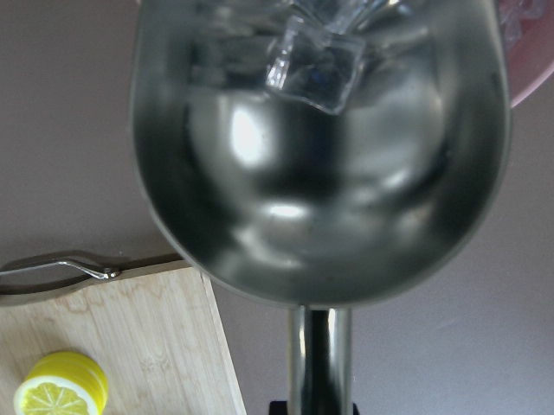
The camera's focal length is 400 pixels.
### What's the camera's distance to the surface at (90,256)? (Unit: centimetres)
28.9 centimetres

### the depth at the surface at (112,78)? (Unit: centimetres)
25.4 centimetres

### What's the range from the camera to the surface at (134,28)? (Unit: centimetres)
24.6 centimetres

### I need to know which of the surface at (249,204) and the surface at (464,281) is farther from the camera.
The surface at (464,281)

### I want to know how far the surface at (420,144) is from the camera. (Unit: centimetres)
13.9 centimetres

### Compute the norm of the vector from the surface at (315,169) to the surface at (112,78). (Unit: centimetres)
17.9 centimetres

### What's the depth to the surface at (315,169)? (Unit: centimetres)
13.7 centimetres

